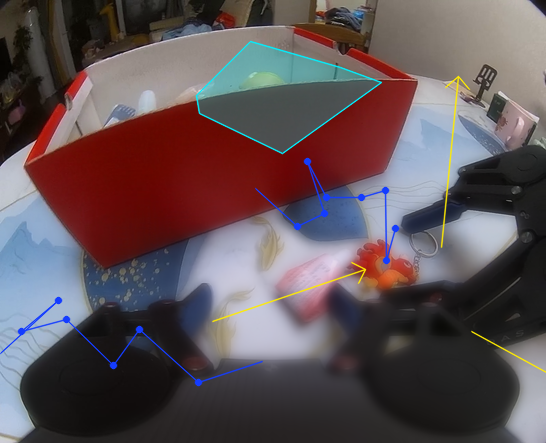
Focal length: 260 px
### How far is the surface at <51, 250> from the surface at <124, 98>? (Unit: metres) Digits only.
0.194

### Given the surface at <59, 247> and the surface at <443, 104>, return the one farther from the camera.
surface at <443, 104>

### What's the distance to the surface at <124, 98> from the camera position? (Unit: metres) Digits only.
0.246

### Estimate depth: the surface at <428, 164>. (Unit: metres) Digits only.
0.262

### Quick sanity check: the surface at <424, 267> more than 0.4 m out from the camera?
Nope

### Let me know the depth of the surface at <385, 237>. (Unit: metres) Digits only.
0.194

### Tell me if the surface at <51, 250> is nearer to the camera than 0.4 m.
Yep

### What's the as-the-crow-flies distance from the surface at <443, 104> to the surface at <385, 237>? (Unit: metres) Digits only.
0.445

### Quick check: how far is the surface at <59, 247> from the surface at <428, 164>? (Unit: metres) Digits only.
0.407

